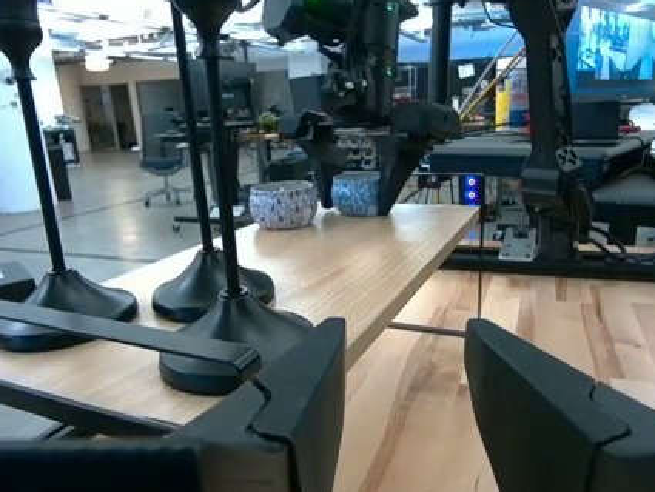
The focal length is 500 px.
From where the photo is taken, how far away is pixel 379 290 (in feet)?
1.055

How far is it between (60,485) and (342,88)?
1.462 ft

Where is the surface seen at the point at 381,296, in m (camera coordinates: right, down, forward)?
(0.034, 0.032, 0.313)

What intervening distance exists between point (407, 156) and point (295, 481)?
1.435 ft

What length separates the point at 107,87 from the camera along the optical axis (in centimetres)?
453.3

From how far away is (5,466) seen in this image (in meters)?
0.037

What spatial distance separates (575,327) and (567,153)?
236 mm

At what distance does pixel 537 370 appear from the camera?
0.249 ft

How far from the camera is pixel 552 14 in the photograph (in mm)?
587

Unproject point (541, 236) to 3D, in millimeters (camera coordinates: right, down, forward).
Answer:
(343, -15, 775)

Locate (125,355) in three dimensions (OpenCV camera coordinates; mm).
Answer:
(-105, 58, 268)

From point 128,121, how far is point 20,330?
475.1 centimetres

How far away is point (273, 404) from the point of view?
67 mm

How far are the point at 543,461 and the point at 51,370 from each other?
10.15 inches

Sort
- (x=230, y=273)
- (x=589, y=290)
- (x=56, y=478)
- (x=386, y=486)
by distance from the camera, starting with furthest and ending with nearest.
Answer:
(x=589, y=290), (x=386, y=486), (x=230, y=273), (x=56, y=478)

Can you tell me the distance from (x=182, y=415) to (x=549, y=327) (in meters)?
0.503

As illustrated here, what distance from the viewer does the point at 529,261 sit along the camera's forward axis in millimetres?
787

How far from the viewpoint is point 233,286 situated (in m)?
0.242

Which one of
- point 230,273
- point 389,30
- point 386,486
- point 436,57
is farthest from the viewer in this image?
point 436,57

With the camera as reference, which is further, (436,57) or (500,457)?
(436,57)

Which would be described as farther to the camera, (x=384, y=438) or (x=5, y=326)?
(x=384, y=438)

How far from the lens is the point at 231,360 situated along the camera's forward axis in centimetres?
20.9

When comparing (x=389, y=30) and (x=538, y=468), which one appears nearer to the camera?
(x=538, y=468)
